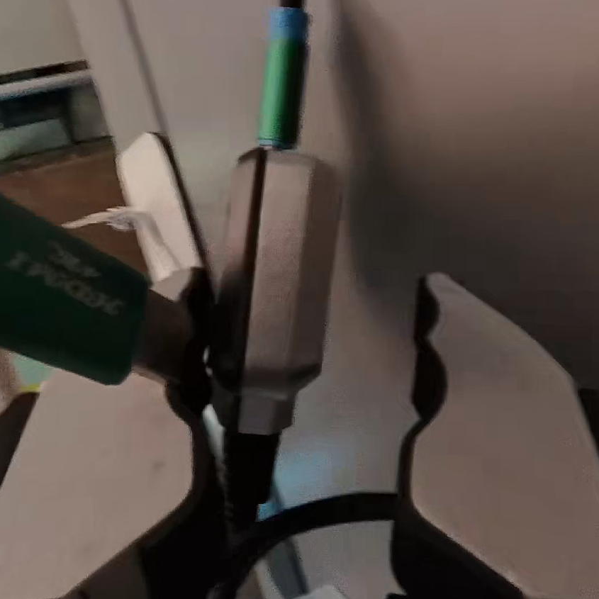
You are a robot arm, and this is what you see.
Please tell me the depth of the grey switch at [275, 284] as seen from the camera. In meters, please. Looks like 0.098 m.
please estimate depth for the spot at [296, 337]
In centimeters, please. About 10.0 cm.
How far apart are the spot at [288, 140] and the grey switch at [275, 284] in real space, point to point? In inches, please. About 2.3 in.
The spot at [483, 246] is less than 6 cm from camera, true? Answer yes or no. No
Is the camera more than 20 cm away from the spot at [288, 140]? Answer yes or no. No
